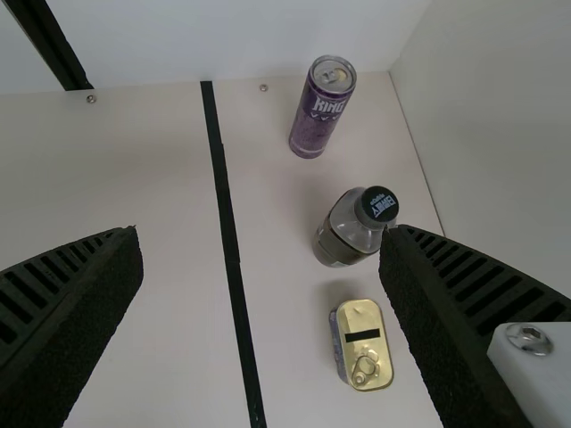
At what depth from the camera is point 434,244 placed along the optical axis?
9.6 centimetres

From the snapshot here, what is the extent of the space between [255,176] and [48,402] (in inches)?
17.60

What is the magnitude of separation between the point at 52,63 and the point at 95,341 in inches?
20.39

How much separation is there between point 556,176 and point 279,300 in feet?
1.08

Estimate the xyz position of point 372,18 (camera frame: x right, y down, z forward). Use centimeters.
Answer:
(12.4, -27.9, 49.7)

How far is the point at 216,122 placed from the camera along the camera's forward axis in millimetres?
526

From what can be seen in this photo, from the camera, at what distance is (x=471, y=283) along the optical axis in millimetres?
80

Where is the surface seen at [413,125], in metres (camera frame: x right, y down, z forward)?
(0.205, -0.142, 0.563)

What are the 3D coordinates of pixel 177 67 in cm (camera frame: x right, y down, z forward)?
(-15.9, -21.5, 51.2)

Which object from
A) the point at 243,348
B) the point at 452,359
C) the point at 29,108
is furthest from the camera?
the point at 29,108

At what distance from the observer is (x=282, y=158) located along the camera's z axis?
1.711 feet

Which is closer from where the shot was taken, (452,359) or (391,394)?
(452,359)

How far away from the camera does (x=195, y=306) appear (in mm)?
433

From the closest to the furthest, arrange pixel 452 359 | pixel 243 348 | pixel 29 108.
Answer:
pixel 452 359, pixel 243 348, pixel 29 108

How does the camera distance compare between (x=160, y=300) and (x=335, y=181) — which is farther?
(x=335, y=181)

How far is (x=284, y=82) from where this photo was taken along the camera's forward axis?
1.868 feet

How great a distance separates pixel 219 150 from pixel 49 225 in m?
0.24

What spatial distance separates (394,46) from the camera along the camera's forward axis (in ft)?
1.83

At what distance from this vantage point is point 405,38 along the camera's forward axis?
546 mm

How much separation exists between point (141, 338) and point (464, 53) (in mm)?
528

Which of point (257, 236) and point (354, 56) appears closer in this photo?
point (257, 236)

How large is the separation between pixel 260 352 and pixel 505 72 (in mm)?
427

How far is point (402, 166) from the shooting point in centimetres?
54.8
